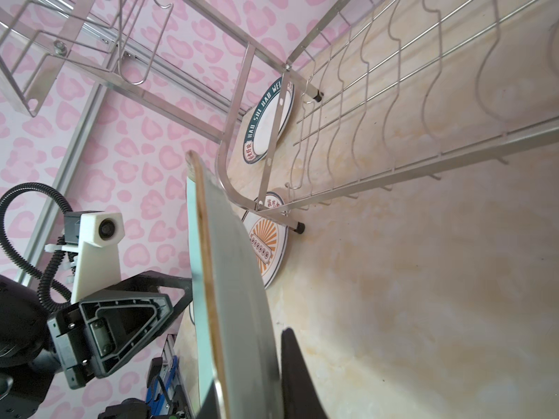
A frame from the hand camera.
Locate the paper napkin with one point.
Not in this picture.
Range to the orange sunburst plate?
About 41.3 cm.
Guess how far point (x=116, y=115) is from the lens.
About 63.7 cm.
